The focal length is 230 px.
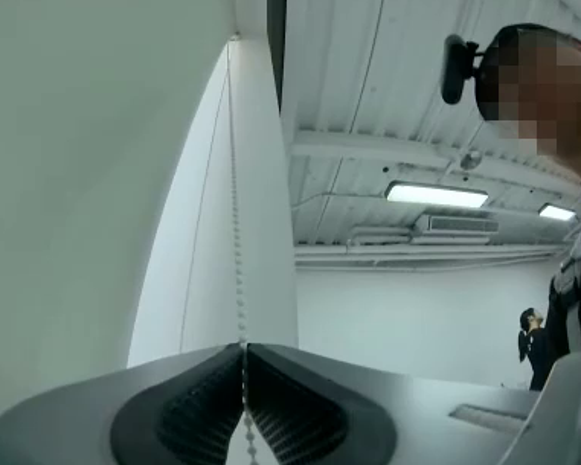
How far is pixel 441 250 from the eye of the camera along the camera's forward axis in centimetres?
264.0

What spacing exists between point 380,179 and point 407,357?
2.02m

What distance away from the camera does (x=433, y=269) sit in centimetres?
293.0

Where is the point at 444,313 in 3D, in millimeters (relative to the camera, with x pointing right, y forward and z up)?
(2013, 2736, -1011)

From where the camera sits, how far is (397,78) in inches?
54.73

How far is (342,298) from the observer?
107.48 inches

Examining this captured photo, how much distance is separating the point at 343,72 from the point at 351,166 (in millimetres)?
827

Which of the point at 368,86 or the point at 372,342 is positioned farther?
the point at 372,342

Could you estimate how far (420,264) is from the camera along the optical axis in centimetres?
291.7

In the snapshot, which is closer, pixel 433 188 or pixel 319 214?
pixel 433 188

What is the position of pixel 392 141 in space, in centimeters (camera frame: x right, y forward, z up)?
(83.2, 176.5, 71.7)

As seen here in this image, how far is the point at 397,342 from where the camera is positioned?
8.293 ft

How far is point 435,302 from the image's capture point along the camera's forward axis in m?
2.79

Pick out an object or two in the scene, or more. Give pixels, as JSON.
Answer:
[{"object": "beads", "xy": [234, 200]}]

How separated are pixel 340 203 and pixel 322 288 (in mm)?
1045

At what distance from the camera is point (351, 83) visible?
141.1cm

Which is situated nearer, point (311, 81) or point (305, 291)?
point (311, 81)

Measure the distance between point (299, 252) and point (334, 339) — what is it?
41.72 inches
